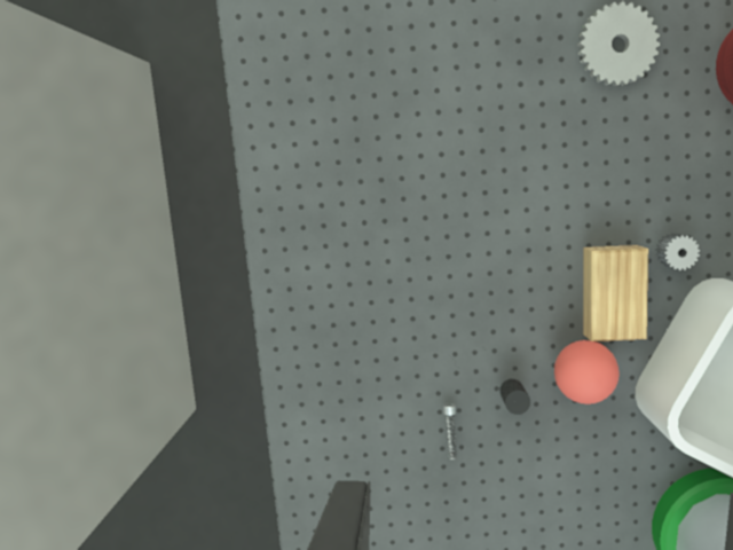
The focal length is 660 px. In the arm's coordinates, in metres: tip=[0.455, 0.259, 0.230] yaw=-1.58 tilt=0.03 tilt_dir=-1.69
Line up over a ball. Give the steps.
Ball: pixel (586, 371)
Spot straight below the gripper: (443, 282)
Error right in the image ≈ 0.092 m
Error up in the image ≈ -0.050 m
Image right, in the arm's axes = (cos(yaw), sin(yaw)) = (cos(-1.58), sin(-1.58)) = (-0.009, -1.000)
Image up, in the arm's axes = (-sin(yaw), cos(yaw)) = (1.000, -0.009)
Move = error right × image right + error up × image up = 0.092 × (-0.009, -1.000) + (-0.050) × (1.000, -0.009) = (-0.051, -0.092) m
New position = tip + move = (0.455, 0.259) + (-0.051, -0.092) = (0.404, 0.167) m
Length of the move = √((-0.051)² + (-0.092)²) = 0.105 m
Lined up before the move (within 0.02 m)? 0.105 ≥ 0.02, so no
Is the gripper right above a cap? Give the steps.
Cap: pixel (514, 397)
Spot straight below the gripper: (443, 282)
Error right in the image ≈ 0.050 m
Error up in the image ≈ -0.074 m
Image right, in the arm's axes = (cos(yaw), sin(yaw)) = (cos(-1.58), sin(-1.58)) = (-0.009, -1.000)
Image up, in the arm's axes = (-sin(yaw), cos(yaw)) = (1.000, -0.009)
Move = error right × image right + error up × image up = 0.050 × (-0.009, -1.000) + (-0.074) × (1.000, -0.009) = (-0.074, -0.049) m
New position = tip + move = (0.455, 0.259) + (-0.074, -0.049) = (0.381, 0.210) m
Length of the move = √((-0.074)² + (-0.049)²) = 0.089 m
Lined up (within 0.02 m)? 0.089 ≥ 0.02, so no
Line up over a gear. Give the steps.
Gear: pixel (677, 251)
Spot straight below the gripper: (443, 282)
Error right in the image ≈ 0.156 m
Error up in the image ≈ 0.028 m
Image right, in the arm's axes = (cos(yaw), sin(yaw)) = (cos(-1.58), sin(-1.58)) = (-0.009, -1.000)
Image up, in the arm's axes = (-sin(yaw), cos(yaw)) = (1.000, -0.009)
Move = error right × image right + error up × image up = 0.156 × (-0.009, -1.000) + 0.028 × (1.000, -0.009) = (0.027, -0.156) m
New position = tip + move = (0.455, 0.259) + (0.027, -0.156) = (0.482, 0.103) m
Length of the move = √(0.027² + (-0.156)²) = 0.158 m
Lined up before the move (within 0.02 m)? 0.158 ≥ 0.02, so no
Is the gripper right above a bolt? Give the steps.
Bolt: pixel (450, 427)
Spot straight below the gripper: (443, 282)
Error right in the image ≈ 0.008 m
Error up in the image ≈ -0.104 m
Image right, in the arm's axes = (cos(yaw), sin(yaw)) = (cos(-1.58), sin(-1.58)) = (-0.009, -1.000)
Image up, in the arm's axes = (-sin(yaw), cos(yaw)) = (1.000, -0.009)
Move = error right × image right + error up × image up = 0.008 × (-0.009, -1.000) + (-0.104) × (1.000, -0.009) = (-0.104, -0.007) m
New position = tip + move = (0.455, 0.259) + (-0.104, -0.007) = (0.351, 0.252) m
Length of the move = √((-0.104)² + (-0.007)²) = 0.104 m
Lined up (within 0.02 m)? 0.104 ≥ 0.02, so no
